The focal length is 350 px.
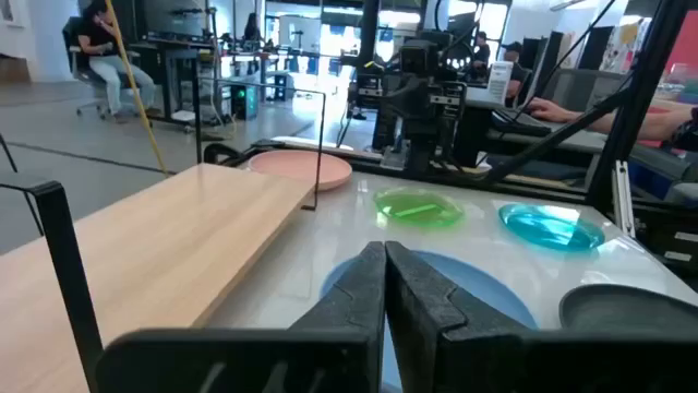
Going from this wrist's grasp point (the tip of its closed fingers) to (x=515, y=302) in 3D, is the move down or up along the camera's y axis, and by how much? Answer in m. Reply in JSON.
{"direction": "down", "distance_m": 0.083}

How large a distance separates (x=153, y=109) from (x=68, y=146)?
3.356 feet

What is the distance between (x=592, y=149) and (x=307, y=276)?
898 millimetres

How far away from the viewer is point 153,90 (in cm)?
380.1

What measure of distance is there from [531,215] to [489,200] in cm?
9.2

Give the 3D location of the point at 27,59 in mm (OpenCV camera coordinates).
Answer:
(-4390, -1898, 4740)

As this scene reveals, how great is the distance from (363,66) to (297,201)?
74.4 centimetres

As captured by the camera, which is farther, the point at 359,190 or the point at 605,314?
the point at 359,190

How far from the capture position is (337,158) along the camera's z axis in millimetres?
743

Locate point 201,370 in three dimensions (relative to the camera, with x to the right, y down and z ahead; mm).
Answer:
(-15, 17, 36)

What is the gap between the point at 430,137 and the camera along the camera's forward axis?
74.0cm

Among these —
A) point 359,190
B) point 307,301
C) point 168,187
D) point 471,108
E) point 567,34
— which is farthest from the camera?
point 567,34

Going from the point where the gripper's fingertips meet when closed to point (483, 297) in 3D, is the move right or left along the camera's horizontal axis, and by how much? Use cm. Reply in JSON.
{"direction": "right", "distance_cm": 13.1}

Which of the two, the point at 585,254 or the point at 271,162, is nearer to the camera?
the point at 585,254

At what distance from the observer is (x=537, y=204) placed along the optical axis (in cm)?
69.9

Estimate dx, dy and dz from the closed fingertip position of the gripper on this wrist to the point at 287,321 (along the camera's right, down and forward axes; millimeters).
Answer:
(-72, 98, 228)

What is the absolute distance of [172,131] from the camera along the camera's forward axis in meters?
3.811

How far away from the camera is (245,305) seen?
1.161ft

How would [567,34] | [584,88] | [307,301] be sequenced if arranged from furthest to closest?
[567,34], [584,88], [307,301]

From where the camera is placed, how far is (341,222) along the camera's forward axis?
1.781ft

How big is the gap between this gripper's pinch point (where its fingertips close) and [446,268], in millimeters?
338

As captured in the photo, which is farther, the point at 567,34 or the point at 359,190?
the point at 567,34

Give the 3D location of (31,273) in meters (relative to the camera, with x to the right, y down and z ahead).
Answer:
(-0.272, 0.062, 0.296)

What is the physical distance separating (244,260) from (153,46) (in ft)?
13.154

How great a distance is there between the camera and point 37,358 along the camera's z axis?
0.740 ft

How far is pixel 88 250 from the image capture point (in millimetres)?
331

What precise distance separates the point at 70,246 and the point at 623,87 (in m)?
0.827
